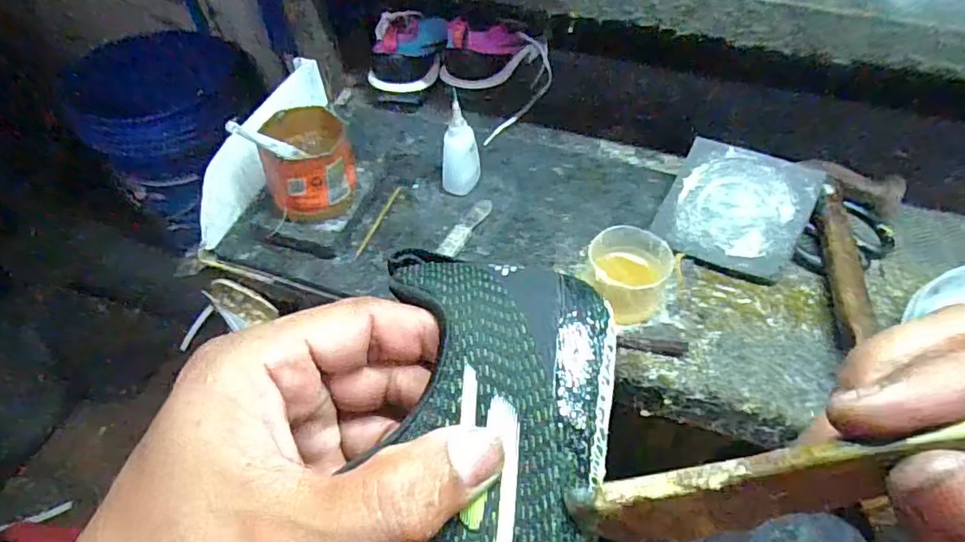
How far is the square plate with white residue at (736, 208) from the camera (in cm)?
51.7
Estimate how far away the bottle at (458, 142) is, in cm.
54.8
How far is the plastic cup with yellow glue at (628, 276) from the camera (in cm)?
47.2
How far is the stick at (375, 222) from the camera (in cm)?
56.1
